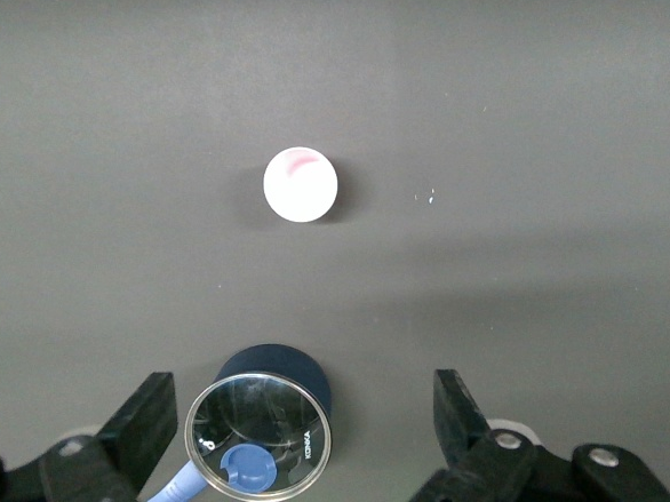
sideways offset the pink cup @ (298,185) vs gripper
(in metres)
Left by 0.031 m.

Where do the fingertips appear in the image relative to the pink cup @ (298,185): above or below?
Below.

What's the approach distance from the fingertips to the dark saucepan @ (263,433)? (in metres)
0.350 m.

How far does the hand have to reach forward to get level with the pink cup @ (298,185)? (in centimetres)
35.7 cm.

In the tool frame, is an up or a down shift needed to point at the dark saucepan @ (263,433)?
Down.

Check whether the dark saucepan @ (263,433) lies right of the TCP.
No.

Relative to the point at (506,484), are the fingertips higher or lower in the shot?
Higher.

